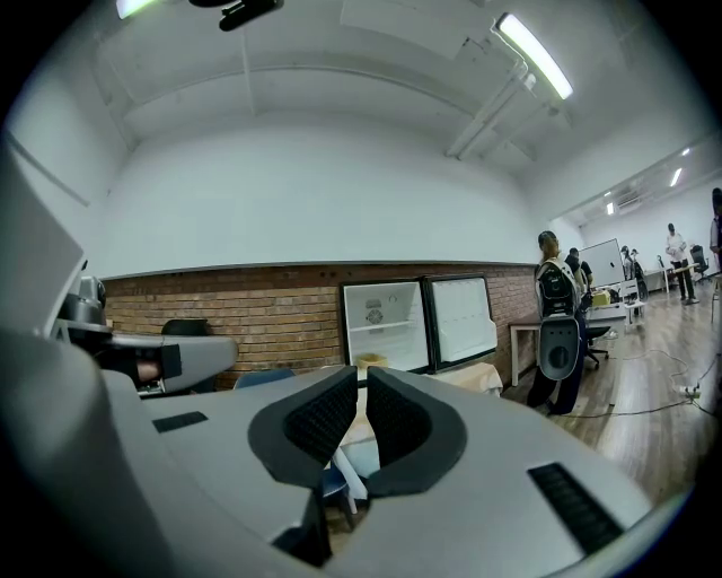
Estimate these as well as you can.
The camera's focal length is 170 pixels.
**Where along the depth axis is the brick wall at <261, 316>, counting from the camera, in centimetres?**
Maybe 103.7 centimetres.

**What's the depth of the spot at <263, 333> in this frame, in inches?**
It's roughly 40.1 inches from the lens.

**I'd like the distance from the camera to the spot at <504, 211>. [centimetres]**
Depth: 178.5 centimetres.

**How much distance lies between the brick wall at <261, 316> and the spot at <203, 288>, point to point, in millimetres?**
It's about 490 millimetres.

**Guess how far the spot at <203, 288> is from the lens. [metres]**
Approximately 0.950 metres.

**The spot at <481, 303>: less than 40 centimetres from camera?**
No

